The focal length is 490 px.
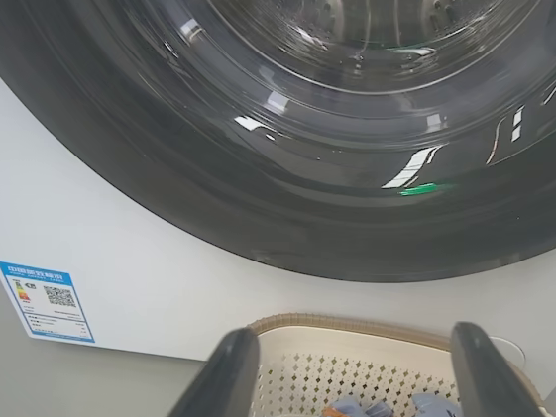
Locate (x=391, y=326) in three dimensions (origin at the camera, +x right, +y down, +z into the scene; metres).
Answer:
(0.106, 0.112, 0.448)

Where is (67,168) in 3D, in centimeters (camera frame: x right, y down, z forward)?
(-15.2, -2.8, 39.6)

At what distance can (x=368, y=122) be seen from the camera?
352 mm

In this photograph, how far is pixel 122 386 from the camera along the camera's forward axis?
530 mm

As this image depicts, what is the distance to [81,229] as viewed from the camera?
0.433m

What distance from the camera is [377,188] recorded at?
33.0 cm

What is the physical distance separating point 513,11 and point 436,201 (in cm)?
13.0

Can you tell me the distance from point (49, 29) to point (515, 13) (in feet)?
0.913

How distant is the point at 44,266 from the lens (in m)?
0.470

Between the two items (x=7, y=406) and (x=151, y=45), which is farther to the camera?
(x=7, y=406)

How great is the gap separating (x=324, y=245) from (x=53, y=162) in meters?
0.207

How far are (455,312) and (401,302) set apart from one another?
5.1 cm

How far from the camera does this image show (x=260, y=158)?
0.340 meters

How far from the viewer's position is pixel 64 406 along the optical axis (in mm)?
510

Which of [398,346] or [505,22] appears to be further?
[398,346]

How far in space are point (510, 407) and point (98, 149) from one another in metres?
0.321

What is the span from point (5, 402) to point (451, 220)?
1.525 feet

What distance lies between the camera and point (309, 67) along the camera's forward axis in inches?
14.22

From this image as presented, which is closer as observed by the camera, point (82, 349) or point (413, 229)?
point (413, 229)

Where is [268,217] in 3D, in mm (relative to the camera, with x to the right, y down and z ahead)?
(-6, 7, 353)

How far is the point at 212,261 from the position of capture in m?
0.434
